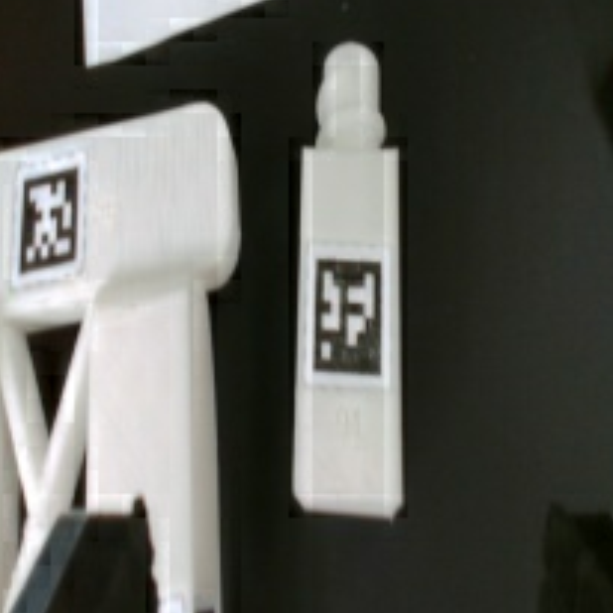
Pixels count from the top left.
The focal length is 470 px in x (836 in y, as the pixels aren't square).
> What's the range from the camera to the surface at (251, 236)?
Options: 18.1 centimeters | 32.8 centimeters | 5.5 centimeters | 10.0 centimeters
18.1 centimeters
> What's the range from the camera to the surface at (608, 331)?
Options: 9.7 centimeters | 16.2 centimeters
16.2 centimeters
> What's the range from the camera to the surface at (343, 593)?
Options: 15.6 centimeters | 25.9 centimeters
15.6 centimeters
